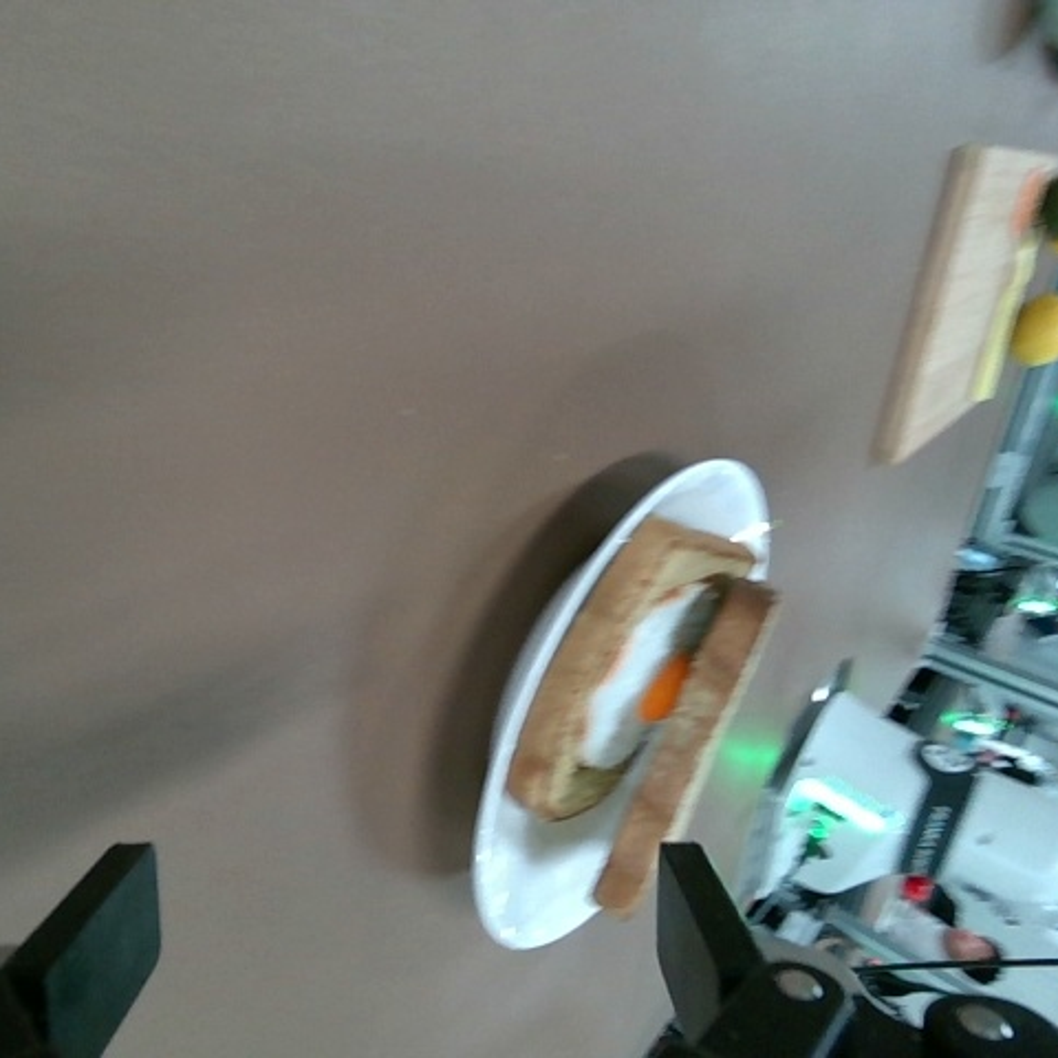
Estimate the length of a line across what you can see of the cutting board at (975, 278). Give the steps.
Actual size ≈ 23.9 cm
Edge pixels: (931, 439), (1011, 148)
Size in pixels = sqrt((1011 - 931)^2 + (439 - 148)^2) = 302 px
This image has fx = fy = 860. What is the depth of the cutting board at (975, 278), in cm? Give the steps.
Distance = focal length * actual size / size in pixels = 860 * 23.9 / 302 = 68.1 cm
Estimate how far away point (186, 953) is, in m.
0.24
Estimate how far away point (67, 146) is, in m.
0.15
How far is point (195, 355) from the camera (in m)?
0.18
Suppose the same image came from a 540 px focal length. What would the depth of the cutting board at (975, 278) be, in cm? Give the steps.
Distance = focal length * actual size / size in pixels = 540 * 23.9 / 302 = 42.7 cm
